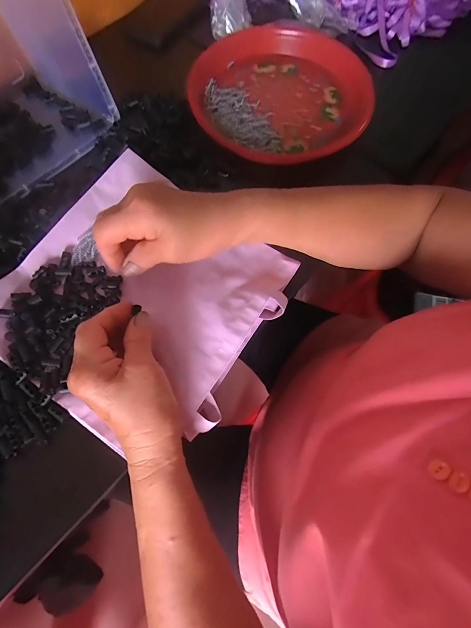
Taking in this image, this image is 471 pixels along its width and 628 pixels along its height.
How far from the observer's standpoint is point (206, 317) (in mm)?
308

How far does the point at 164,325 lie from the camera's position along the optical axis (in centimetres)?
30.6

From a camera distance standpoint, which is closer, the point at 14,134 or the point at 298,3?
the point at 14,134

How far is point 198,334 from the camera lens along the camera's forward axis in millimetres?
305

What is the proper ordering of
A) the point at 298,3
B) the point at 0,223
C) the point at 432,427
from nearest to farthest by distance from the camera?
the point at 432,427 < the point at 0,223 < the point at 298,3

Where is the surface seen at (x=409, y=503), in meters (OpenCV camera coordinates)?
(0.104, 0.113, 0.186)

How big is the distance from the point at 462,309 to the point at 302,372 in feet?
0.674

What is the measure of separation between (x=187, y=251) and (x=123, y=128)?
0.816ft

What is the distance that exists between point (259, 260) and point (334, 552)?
262 mm

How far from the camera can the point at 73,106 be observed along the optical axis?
0.407 meters

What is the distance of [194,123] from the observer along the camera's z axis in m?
0.393

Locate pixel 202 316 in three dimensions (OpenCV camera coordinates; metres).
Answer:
(-0.033, 0.002, 0.308)

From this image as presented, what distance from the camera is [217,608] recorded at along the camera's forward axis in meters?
0.231

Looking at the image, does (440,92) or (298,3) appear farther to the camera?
(440,92)

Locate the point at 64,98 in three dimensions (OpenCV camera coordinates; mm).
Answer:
(-225, -284, 411)

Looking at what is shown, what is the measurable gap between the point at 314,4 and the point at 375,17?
10.9 cm

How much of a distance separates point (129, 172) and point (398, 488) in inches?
15.28

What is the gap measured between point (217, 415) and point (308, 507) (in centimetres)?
10.5

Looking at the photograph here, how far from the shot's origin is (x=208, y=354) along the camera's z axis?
300mm

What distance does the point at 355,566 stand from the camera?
18.3cm

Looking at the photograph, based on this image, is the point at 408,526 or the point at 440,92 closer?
the point at 408,526

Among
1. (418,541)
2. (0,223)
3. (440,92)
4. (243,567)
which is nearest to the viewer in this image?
(418,541)

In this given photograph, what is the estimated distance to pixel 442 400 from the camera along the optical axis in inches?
8.12
